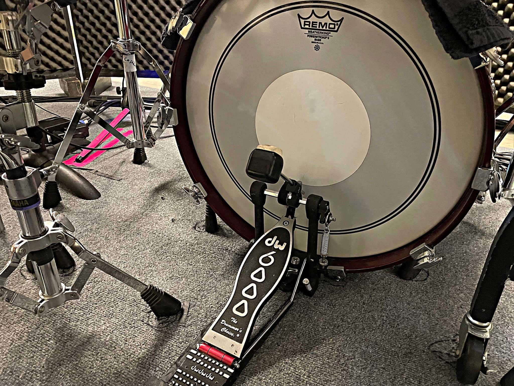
How far is the tripod leg at [70, 131] away from the pedal spring at [325, 242]?
=> Approximately 559 mm.
What depth does the camera see the pedal spring at [325, 242] at?
=> 858 mm or so.
What depth does the camera see the point at [501, 2] at?
=> Maybe 1488 mm.
Less than 1000 mm from the camera: is that where the white circular impact pad at [314, 126] is?
=> yes
From where this photo was taken, how far away is the black rubber foot at [161, 302]?
=> Around 857 mm.
Determine whether the tripod leg at [70, 131] is positioned farther from the camera than the chrome stand tube at [48, 278].
=> yes
